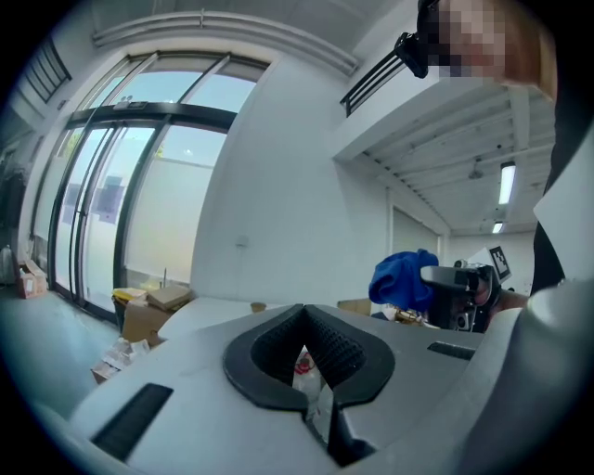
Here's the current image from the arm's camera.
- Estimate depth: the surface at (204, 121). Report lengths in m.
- 1.18 meters.
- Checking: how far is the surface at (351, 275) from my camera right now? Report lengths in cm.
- 158 centimeters.
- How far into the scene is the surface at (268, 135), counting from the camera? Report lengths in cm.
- 125 centimeters.
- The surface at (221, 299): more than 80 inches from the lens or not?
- No.
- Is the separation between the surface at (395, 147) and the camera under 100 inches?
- Yes.
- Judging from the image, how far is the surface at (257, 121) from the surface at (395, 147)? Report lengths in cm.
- 168 centimeters.
